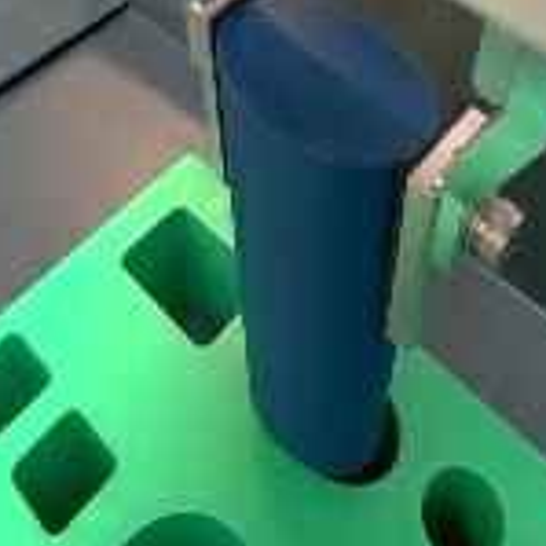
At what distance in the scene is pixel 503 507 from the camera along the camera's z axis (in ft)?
0.578

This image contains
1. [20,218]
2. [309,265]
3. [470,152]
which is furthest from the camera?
[20,218]

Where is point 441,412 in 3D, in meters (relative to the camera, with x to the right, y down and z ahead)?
(0.059, 0.036, 0.195)

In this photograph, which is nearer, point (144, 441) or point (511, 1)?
point (511, 1)

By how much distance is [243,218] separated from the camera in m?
0.141

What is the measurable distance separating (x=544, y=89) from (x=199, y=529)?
0.142 meters

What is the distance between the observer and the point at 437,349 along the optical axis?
268 mm

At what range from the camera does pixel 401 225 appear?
0.404 ft

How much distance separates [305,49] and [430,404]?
10.7 cm

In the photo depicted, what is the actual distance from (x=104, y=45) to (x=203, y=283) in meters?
0.199

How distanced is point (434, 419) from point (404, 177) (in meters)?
0.096

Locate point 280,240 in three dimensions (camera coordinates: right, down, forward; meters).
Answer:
(0.002, -0.005, 0.133)

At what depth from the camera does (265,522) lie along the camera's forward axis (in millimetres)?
177

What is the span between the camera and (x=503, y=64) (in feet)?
0.340

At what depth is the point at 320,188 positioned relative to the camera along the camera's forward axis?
0.396 feet

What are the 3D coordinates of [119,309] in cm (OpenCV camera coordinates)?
(-5.9, 1.1, 22.3)

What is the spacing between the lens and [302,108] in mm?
124

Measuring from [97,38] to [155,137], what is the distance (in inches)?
3.84

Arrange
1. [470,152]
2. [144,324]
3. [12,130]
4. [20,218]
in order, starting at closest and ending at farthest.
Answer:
[470,152] < [144,324] < [20,218] < [12,130]

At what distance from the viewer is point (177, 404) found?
0.200 meters

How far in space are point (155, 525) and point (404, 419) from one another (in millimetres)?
88

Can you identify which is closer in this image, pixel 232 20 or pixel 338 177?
pixel 338 177

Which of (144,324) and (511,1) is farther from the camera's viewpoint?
(144,324)
